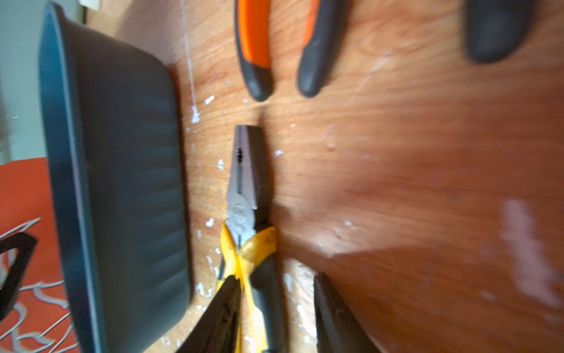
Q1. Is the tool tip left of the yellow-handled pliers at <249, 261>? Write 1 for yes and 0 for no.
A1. 0

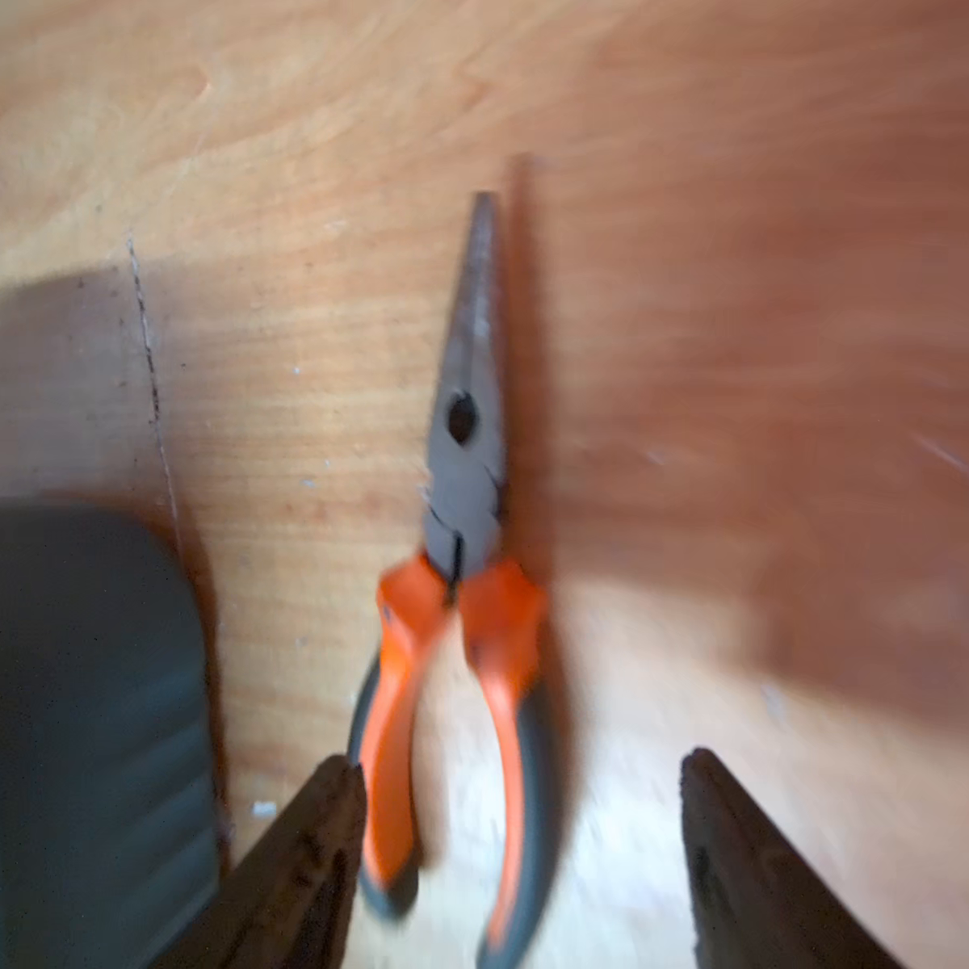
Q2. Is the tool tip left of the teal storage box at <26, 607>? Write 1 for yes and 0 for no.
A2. 0

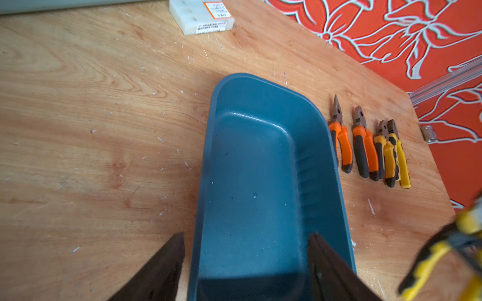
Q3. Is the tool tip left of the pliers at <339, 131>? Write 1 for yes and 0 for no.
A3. 1

